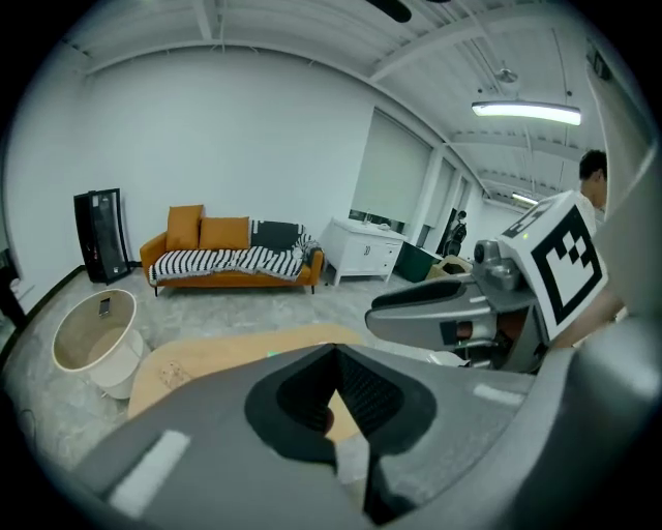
1. What is the depth value of the orange sofa located at column 229, row 259?
[a] 4.2 ft
[b] 7.5 ft
a
2. What is the depth value of the white cabinet located at column 364, row 248?
[a] 6.5 ft
[b] 12.5 ft
a
3. What is the depth value of the spot at column 374, row 233?
[a] 1.3 ft
[b] 13.4 ft
[c] 6.2 ft
[d] 2.9 ft
c
4. What is the depth value of the spot at column 304, row 236?
[a] 10.5 ft
[b] 6.2 ft
[c] 30.6 ft
[d] 17.9 ft
b
